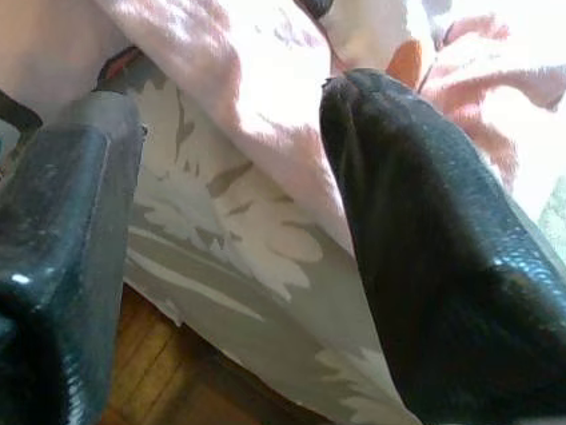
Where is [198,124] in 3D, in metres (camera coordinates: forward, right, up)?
(0.196, -0.032, 0.033)

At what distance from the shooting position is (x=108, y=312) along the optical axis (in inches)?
2.65

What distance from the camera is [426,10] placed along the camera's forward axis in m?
0.158

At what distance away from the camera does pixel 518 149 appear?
0.498 ft

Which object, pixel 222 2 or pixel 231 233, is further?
pixel 231 233

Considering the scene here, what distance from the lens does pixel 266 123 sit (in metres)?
0.154

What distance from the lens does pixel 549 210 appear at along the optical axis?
164 millimetres

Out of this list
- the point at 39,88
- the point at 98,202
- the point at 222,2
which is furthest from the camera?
the point at 39,88

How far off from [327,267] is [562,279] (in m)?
0.135

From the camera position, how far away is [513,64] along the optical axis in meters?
0.155

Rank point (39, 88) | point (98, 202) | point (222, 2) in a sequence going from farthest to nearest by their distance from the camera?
point (39, 88)
point (222, 2)
point (98, 202)

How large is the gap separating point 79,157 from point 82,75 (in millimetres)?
140

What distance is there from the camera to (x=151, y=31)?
0.147 metres

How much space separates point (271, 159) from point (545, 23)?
89mm

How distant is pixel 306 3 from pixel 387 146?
100mm

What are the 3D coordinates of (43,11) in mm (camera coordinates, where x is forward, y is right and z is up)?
(173, -83, 70)

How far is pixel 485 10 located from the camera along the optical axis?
0.160m

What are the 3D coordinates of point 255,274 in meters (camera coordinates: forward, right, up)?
(0.219, -0.012, -0.025)

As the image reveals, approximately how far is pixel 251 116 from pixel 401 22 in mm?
53

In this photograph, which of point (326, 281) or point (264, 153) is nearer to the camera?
point (264, 153)

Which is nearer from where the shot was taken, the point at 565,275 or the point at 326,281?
the point at 565,275

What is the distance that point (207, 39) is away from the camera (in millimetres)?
148

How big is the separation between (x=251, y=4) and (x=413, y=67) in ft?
0.166
